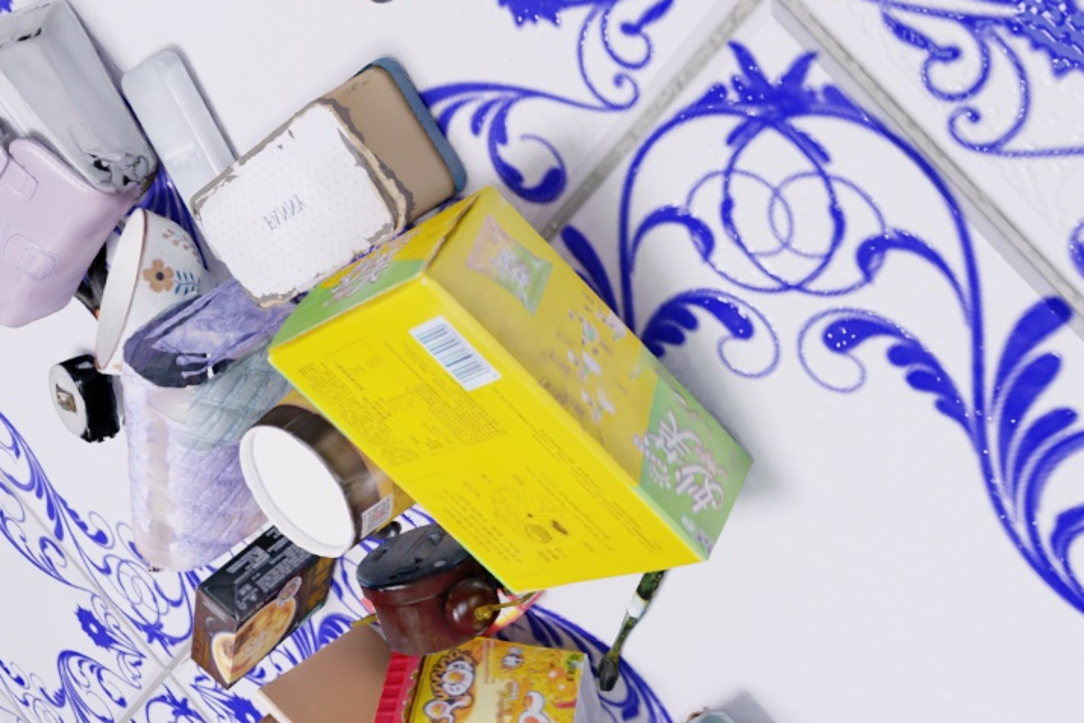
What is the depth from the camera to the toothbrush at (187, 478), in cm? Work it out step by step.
Opposite edges: (158, 414), (158, 561)
True size across the view ~ 11.9 cm
Apparent size = 561 - 414 = 147 px
Focal length ~ 1390 px
Distance from the camera = focal length * true size / apparent size = 1390 * 11.9 / 147 = 112.5 cm
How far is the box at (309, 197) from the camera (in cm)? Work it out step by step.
Opposite edges: (217, 258), (433, 116)
True size across the view ~ 14.5 cm
Apparent size = sqrt((433 - 217)**2 + (258 - 116)**2) = 258 px
Distance from the camera = focal length * true size / apparent size = 1390 * 14.5 / 258 = 78.1 cm
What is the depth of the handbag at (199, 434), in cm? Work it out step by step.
Opposite edges: (210, 289), (197, 569)
True size across the view ~ 18.6 cm
Apparent size = sqrt((210 - 197)**2 + (569 - 289)**2) = 280 px
Distance from the camera = focal length * true size / apparent size = 1390 * 18.6 / 280 = 92.3 cm
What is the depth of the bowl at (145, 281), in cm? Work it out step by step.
Opposite edges: (92, 354), (198, 253)
True size across the view ~ 9.9 cm
Apparent size = sqrt((198 - 92)**2 + (354 - 253)**2) = 146 px
Distance from the camera = focal length * true size / apparent size = 1390 * 9.9 / 146 = 94.3 cm
